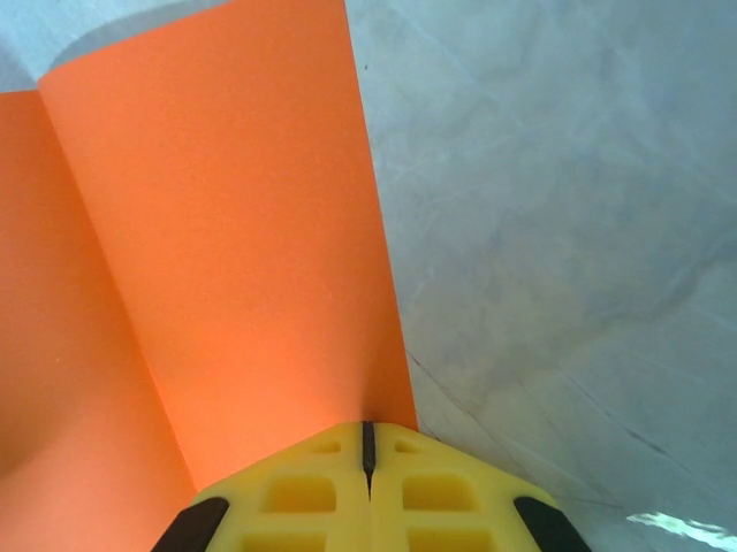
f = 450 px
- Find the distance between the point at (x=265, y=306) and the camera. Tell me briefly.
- It's 0.092 m away.
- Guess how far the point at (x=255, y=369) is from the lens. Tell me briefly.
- 0.104 m, roughly.
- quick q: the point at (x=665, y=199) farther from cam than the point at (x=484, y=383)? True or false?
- False.
